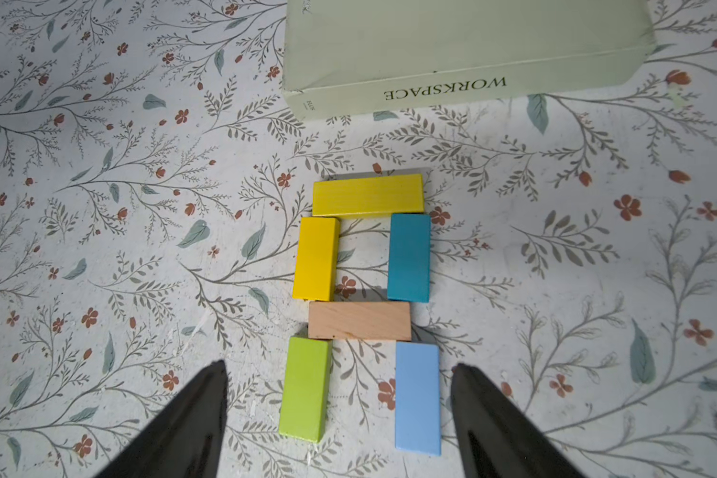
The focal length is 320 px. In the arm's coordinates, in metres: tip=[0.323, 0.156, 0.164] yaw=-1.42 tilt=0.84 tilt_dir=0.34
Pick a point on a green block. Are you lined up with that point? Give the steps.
Green block: pixel (305, 388)
Going straight down, the gripper lands at: (388, 350)
Error right in the picture ~ -0.059 m
Error up in the picture ~ -0.023 m
Picture right, in the arm's axes = (cos(yaw), sin(yaw)) = (cos(-1.42), sin(-1.42)) = (0.150, -0.989)
Picture up, in the arm's axes = (-sin(yaw), cos(yaw)) = (0.989, 0.150)
Move = error right * picture right + error up * picture up = -0.059 * (0.150, -0.989) + (-0.023) * (0.989, 0.150) = (-0.032, 0.055) m
New position = tip + move = (0.323, 0.156) + (-0.032, 0.055) = (0.291, 0.211) m
Distance to move = sqrt((-0.032)**2 + 0.055**2) = 0.064 m
Lined up (within 0.02 m)? 0.064 >= 0.02, so no
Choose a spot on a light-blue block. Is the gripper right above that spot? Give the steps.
Light-blue block: pixel (418, 398)
Going straight down, the gripper lands at: (388, 350)
Error right in the picture ~ 0.019 m
Error up in the picture ~ -0.026 m
Picture right, in the arm's axes = (cos(yaw), sin(yaw)) = (cos(-1.42), sin(-1.42)) = (0.150, -0.989)
Picture up, in the arm's axes = (-sin(yaw), cos(yaw)) = (0.989, 0.150)
Move = error right * picture right + error up * picture up = 0.019 * (0.150, -0.989) + (-0.026) * (0.989, 0.150) = (-0.023, -0.023) m
New position = tip + move = (0.323, 0.156) + (-0.023, -0.023) = (0.300, 0.133) m
Distance to move = sqrt((-0.023)**2 + (-0.023)**2) = 0.033 m
Lined up (within 0.02 m)? 0.033 >= 0.02, so no
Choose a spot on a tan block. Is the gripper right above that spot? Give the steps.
Tan block: pixel (359, 320)
Going straight down, the gripper lands at: (388, 350)
Error right in the picture ~ -0.019 m
Error up in the picture ~ 0.019 m
Picture right, in the arm's axes = (cos(yaw), sin(yaw)) = (cos(-1.42), sin(-1.42)) = (0.150, -0.989)
Picture up, in the arm's axes = (-sin(yaw), cos(yaw)) = (0.989, 0.150)
Move = error right * picture right + error up * picture up = -0.019 * (0.150, -0.989) + 0.019 * (0.989, 0.150) = (0.016, 0.022) m
New position = tip + move = (0.323, 0.156) + (0.016, 0.022) = (0.339, 0.178) m
Distance to move = sqrt(0.016**2 + 0.022**2) = 0.027 m
Lined up (within 0.02 m)? 0.027 >= 0.02, so no
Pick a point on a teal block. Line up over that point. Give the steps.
Teal block: pixel (408, 256)
Going straight down, the gripper lands at: (388, 350)
Error right in the picture ~ 0.019 m
Error up in the picture ~ 0.062 m
Picture right, in the arm's axes = (cos(yaw), sin(yaw)) = (cos(-1.42), sin(-1.42)) = (0.150, -0.989)
Picture up, in the arm's axes = (-sin(yaw), cos(yaw)) = (0.989, 0.150)
Move = error right * picture right + error up * picture up = 0.019 * (0.150, -0.989) + 0.062 * (0.989, 0.150) = (0.064, -0.009) m
New position = tip + move = (0.323, 0.156) + (0.064, -0.009) = (0.387, 0.147) m
Distance to move = sqrt(0.064**2 + (-0.009)**2) = 0.065 m
Lined up before moving (within 0.02 m)? 0.065 >= 0.02, so no
